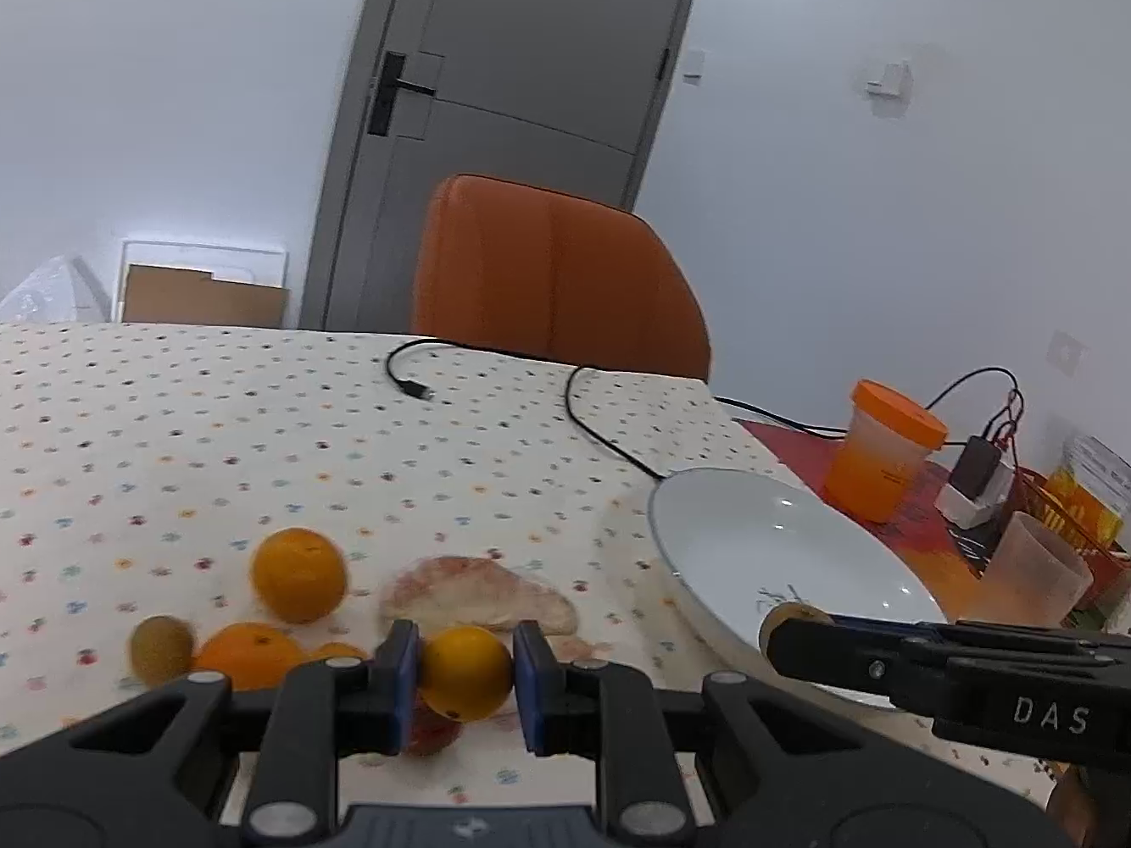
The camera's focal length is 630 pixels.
Question: Scanning the picture left to right like English text, which would you reach first, the small orange fruit at (298, 572) or the orange-lidded jar?
[A] the small orange fruit
[B] the orange-lidded jar
Answer: A

Question: Does the orange-lidded jar sit sideways between the small orange fruit at (298, 572) and the image's left edge?
[A] no
[B] yes
Answer: A

Question: If the two were slid sideways, each keeping its distance from the camera, until they overlapped in the picture, which of the orange-lidded jar or the small orange fruit at (298, 572) would be on top?
[A] the small orange fruit
[B] the orange-lidded jar
Answer: A

Question: The white plate at (746, 541) would linger in the frame longest under a pan in which direction, left or right?
[A] left
[B] right
Answer: B

Question: If only the left half of the picture were kept, would the part of the white plate at (746, 541) be cropped out?
[A] no
[B] yes
Answer: B

